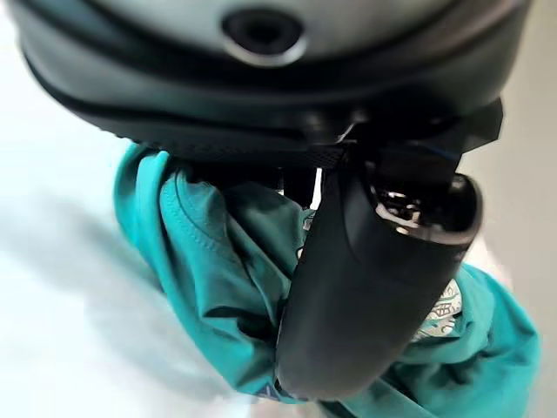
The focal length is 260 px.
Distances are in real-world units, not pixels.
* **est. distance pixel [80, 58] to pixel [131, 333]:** 0.106m.
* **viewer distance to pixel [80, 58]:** 0.044m.
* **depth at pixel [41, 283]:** 0.106m.
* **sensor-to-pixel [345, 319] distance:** 0.063m.
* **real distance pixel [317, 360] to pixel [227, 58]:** 0.071m.
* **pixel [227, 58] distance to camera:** 0.044m.
